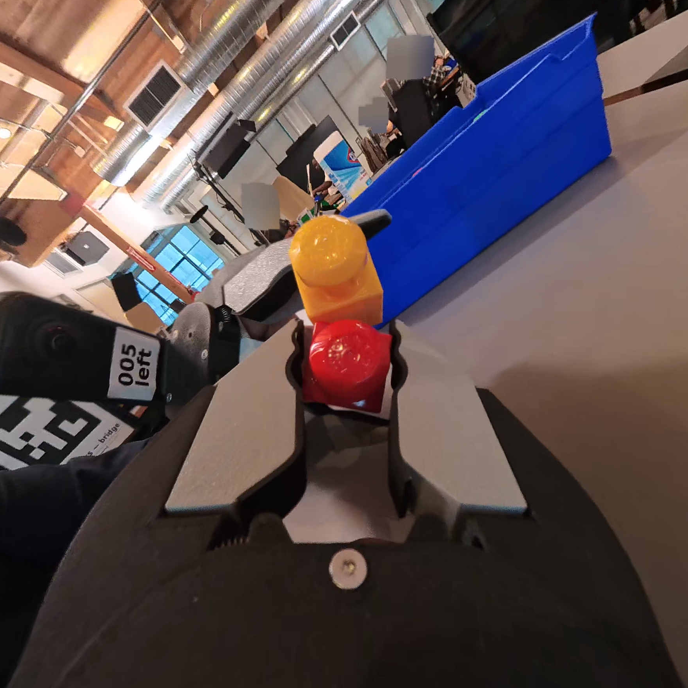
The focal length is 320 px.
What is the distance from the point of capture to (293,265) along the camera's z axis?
0.359ft

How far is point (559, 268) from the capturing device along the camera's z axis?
227mm

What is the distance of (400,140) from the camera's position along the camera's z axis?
16.543ft

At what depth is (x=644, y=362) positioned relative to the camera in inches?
5.65

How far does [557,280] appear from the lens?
0.720 ft

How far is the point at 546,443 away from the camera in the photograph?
0.484 ft

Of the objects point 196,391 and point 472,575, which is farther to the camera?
point 196,391

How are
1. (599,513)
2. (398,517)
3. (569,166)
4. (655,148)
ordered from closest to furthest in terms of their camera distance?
(599,513), (398,517), (655,148), (569,166)

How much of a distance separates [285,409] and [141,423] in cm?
85.7

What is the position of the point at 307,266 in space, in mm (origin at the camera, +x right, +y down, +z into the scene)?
(-12, -26, 107)

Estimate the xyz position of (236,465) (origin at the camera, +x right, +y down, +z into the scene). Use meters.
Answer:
(-0.024, 0.027, 0.070)

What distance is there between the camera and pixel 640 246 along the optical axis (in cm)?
19.1

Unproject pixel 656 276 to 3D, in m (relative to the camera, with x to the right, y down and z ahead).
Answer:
(0.168, -0.036, 0.170)

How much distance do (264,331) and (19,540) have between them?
351 millimetres

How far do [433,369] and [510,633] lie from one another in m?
0.067

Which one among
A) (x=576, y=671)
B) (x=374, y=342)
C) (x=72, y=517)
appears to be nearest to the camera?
(x=576, y=671)

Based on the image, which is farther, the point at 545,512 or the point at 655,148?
the point at 655,148

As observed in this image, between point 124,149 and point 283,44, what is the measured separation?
2953mm

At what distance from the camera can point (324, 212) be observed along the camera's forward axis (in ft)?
4.884

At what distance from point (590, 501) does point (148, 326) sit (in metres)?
2.717

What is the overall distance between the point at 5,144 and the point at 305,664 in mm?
5254

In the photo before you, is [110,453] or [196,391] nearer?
[196,391]

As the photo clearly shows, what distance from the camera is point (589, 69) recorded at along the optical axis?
24.7cm
